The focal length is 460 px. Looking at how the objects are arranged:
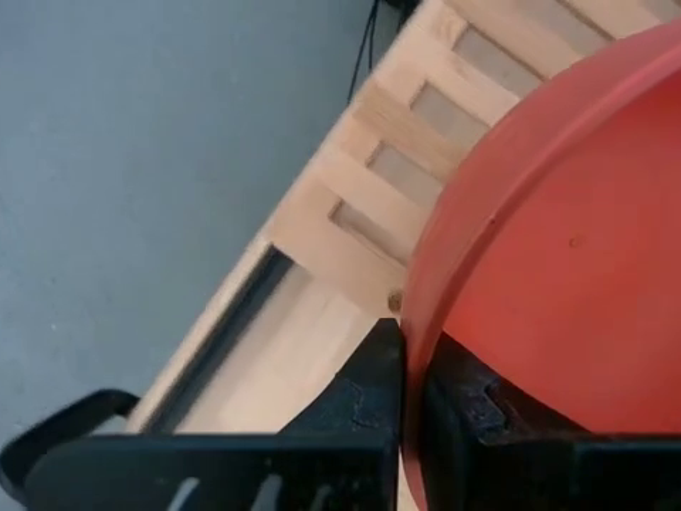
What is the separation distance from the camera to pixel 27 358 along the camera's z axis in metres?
0.995

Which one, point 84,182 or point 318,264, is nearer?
point 318,264

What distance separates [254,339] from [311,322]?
1.74 inches

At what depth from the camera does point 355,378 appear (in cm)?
7.2

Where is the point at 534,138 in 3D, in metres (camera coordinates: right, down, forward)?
(0.034, -0.020, 0.078)

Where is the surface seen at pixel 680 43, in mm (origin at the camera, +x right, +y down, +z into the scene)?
(50, -31, 64)

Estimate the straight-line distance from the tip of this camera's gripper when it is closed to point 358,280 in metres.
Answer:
0.062

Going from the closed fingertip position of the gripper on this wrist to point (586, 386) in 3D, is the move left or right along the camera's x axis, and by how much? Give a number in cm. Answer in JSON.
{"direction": "right", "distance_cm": 6.2}

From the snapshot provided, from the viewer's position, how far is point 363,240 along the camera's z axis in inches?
6.62

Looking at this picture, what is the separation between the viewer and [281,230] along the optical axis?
0.169 meters

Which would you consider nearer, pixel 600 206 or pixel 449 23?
pixel 600 206

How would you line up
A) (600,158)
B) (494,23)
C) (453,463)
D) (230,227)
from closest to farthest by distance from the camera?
(453,463), (600,158), (494,23), (230,227)

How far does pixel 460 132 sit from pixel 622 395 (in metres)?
0.104

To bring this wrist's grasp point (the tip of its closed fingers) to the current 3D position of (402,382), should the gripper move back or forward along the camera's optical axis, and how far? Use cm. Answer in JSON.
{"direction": "back", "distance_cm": 3.5}

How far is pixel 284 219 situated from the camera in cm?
16.9

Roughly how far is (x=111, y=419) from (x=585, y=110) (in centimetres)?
45.0

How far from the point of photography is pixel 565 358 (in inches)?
5.52

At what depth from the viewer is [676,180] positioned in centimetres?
12.2

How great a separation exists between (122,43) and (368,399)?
1073 millimetres

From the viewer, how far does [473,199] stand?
87 mm

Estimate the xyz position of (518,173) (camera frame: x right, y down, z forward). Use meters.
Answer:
(0.029, -0.013, 0.072)

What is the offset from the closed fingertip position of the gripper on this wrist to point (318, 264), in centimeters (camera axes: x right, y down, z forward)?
(-2.5, -1.7, 6.1)

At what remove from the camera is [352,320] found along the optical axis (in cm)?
33.9

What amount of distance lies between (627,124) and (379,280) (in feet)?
0.301

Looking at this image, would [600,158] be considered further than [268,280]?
No

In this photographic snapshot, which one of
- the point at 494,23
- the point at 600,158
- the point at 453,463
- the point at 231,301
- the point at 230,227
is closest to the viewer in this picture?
the point at 453,463

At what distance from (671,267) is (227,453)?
148 millimetres
